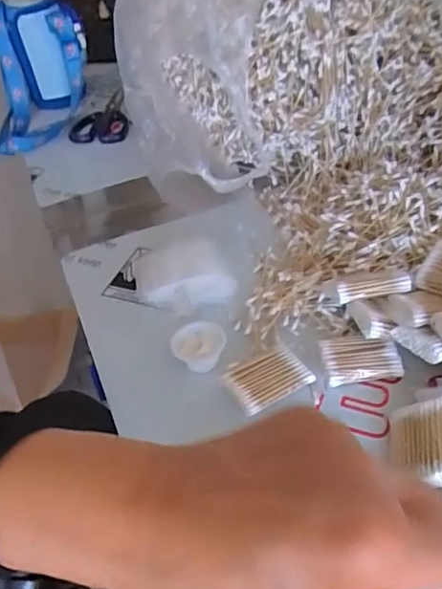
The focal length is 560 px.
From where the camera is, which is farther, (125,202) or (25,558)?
(125,202)

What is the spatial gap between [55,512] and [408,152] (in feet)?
2.18

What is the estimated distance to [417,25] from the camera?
70.0 cm

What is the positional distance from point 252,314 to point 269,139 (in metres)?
0.25

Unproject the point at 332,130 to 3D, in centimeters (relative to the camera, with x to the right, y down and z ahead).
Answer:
(14.4, -20.7, 73.5)

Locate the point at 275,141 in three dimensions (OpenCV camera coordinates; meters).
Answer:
(0.069, -0.190, 0.725)

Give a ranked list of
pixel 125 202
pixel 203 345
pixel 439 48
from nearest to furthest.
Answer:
pixel 203 345 < pixel 439 48 < pixel 125 202

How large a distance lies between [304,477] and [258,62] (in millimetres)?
630

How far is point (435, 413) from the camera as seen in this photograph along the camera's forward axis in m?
0.45

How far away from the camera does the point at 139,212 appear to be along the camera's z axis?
77.2 centimetres

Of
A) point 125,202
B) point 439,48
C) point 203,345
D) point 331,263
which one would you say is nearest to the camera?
point 203,345

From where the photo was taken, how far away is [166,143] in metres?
0.74

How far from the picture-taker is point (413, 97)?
70.9 cm

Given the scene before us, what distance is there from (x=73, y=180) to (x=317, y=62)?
37.6 cm

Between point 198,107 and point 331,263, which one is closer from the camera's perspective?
point 331,263

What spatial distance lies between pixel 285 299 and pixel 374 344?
0.11 m

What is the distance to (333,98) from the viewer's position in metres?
0.71

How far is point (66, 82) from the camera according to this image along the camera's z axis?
3.250 ft

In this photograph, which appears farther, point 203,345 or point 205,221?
point 205,221

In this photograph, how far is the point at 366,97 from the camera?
71.6 cm

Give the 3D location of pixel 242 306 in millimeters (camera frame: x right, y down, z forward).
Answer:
(24, 15, 614)

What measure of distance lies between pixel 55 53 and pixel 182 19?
1.067ft

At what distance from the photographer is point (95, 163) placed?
0.88m
